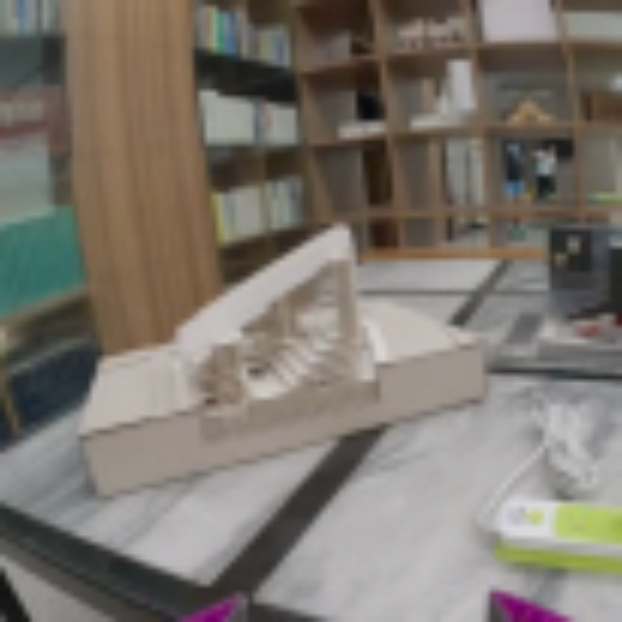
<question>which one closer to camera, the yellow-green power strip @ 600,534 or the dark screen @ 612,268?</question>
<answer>yellow-green power strip</answer>
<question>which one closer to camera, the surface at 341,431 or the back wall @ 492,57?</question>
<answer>surface at 341,431</answer>
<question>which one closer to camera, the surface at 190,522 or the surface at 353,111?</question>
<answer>surface at 190,522</answer>
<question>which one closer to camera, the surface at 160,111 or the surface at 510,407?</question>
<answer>surface at 510,407</answer>
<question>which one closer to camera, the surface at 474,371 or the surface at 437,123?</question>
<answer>surface at 474,371</answer>
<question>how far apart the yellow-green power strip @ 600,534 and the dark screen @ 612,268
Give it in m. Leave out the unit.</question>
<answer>0.615</answer>
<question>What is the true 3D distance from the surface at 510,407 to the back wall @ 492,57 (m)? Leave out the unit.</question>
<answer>2.967</answer>
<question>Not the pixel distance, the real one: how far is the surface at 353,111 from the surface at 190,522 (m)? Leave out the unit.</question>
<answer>3.861</answer>
